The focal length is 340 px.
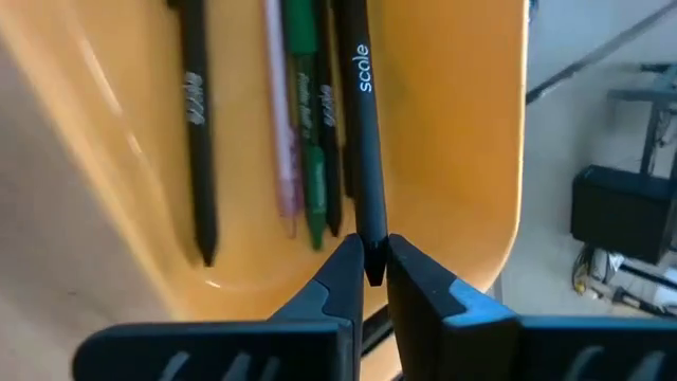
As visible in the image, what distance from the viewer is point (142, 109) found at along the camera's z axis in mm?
130

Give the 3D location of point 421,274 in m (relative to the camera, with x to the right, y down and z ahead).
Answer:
(0.017, 0.019, 0.077)

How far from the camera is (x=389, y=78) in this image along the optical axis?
195mm

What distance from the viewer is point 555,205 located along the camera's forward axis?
2.29 m

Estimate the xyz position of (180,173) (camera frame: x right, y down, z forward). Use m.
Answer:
(-0.069, -0.008, 0.144)

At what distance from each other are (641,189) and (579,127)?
2.029ft

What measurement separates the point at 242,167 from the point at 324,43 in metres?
0.07

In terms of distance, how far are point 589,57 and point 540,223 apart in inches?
41.12

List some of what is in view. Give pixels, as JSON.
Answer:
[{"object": "yellow-orange bin", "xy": [464, 159]}]

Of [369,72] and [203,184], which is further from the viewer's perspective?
[203,184]

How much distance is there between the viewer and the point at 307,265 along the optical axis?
0.20 metres

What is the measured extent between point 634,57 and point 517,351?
3104mm

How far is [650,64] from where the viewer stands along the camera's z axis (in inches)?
95.95

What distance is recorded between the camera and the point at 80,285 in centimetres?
13.3

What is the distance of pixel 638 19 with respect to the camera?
7.473 feet

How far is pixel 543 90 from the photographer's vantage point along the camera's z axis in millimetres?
1816

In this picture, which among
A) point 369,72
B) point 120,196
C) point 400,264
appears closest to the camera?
point 400,264

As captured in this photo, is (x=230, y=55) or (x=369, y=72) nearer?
(x=369, y=72)
